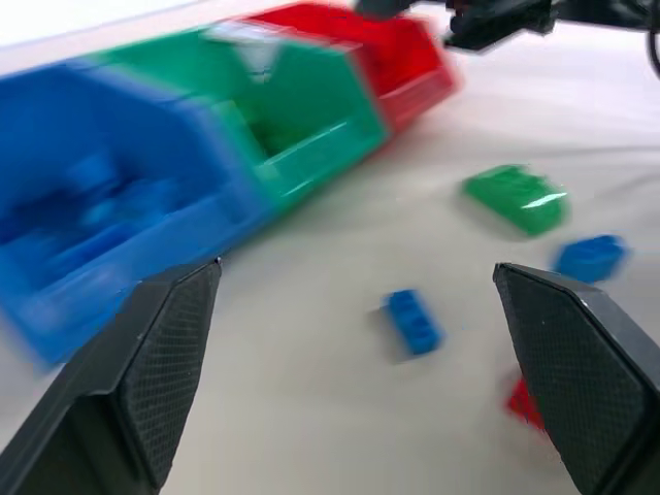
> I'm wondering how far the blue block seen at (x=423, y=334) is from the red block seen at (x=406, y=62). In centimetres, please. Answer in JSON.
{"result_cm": 28.9}
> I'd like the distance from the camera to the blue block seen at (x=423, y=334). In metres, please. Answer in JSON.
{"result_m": 0.187}
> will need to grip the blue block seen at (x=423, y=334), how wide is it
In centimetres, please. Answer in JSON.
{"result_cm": 1.6}
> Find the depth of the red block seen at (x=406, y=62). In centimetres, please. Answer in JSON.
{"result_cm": 37.9}
